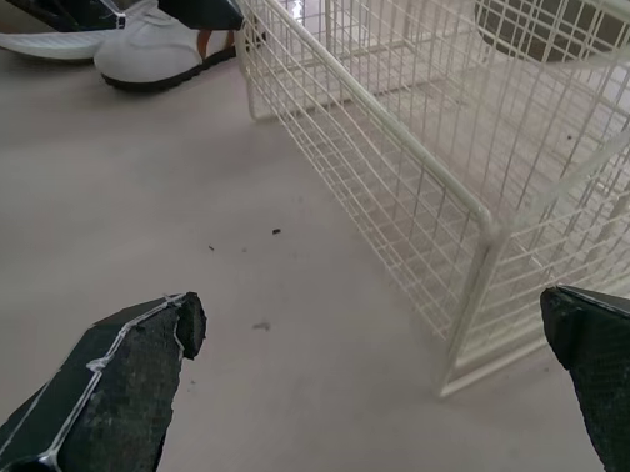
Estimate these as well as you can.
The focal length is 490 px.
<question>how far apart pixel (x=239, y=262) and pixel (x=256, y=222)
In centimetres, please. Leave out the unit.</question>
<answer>3.2</answer>
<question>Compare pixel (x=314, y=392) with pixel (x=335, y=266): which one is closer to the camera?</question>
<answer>pixel (x=314, y=392)</answer>
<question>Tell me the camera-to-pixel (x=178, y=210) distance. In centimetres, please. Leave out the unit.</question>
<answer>29.7</answer>
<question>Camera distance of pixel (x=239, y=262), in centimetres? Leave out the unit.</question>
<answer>26.8</answer>
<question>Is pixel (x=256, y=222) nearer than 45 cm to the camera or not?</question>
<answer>Yes</answer>
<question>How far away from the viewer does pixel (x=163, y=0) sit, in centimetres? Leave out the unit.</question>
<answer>27.3</answer>
